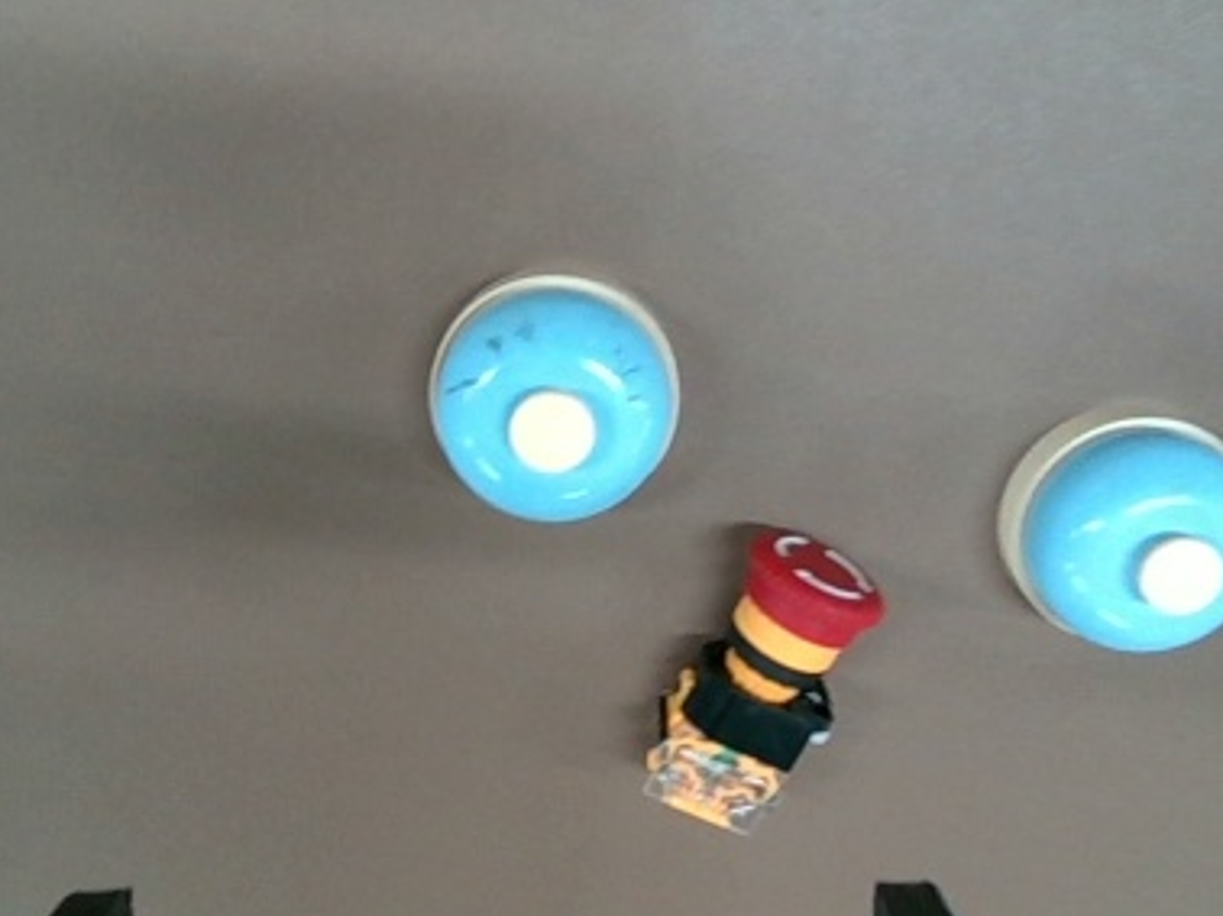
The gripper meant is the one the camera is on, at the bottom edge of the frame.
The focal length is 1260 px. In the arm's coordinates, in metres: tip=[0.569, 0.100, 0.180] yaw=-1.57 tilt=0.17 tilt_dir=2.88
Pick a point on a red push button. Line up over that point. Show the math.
Red push button: pixel (771, 671)
Where the gripper would land: (563, 523)
Error right in the picture ≈ 0.054 m
Error up in the picture ≈ -0.042 m
Picture right, in the arm's axes = (cos(yaw), sin(yaw)) = (cos(-1.57), sin(-1.57)) = (0.001, -1.000)
Picture up, in the arm's axes = (-sin(yaw), cos(yaw)) = (1.000, 0.001)
Move = error right * picture right + error up * picture up = 0.054 * (0.001, -1.000) + (-0.042) * (1.000, 0.001) = (-0.042, -0.054) m
New position = tip + move = (0.569, 0.100) + (-0.042, -0.054) = (0.527, 0.046) m
Distance to move = sqrt((-0.042)^2 + (-0.054)^2) = 0.068 m
Lined up to begin with (within 0.02 m)? 0.068 >= 0.02, so no
